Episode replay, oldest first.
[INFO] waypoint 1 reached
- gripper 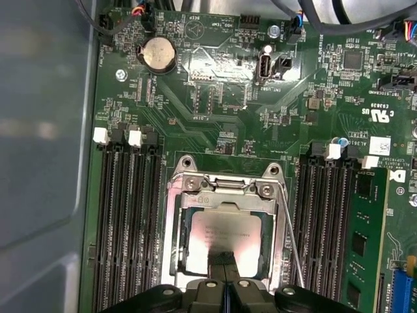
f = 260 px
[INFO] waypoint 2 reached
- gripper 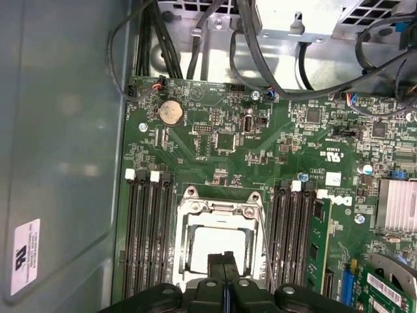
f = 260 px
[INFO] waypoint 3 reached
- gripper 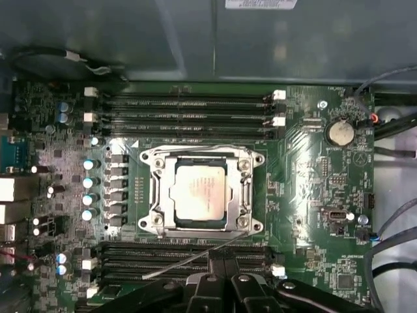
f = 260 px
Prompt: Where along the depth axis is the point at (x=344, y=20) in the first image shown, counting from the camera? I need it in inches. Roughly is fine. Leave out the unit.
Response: 7

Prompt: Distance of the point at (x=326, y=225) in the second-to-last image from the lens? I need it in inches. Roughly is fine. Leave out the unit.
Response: 8

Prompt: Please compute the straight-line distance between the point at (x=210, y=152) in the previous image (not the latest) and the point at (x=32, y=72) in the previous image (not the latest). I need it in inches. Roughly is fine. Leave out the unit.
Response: 6

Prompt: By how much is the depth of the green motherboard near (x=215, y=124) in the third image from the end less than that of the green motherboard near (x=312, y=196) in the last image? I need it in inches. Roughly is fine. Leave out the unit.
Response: 2

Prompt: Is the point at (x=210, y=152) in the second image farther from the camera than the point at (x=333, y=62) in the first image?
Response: yes

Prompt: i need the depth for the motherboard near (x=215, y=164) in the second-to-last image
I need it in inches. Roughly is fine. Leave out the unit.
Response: 9

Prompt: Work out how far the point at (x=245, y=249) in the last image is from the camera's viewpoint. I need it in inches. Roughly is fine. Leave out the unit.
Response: 8

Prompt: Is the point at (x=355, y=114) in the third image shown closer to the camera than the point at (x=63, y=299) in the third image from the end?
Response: no

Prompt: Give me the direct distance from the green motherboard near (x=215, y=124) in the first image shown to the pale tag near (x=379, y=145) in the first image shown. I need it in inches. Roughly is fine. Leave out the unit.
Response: 4

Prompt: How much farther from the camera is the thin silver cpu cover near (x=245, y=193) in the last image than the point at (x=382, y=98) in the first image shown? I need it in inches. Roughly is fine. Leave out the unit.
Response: 2

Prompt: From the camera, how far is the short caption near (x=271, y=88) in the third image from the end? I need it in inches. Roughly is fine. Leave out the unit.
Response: 6

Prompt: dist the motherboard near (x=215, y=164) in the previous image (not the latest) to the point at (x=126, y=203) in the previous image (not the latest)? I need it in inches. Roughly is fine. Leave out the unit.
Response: 3

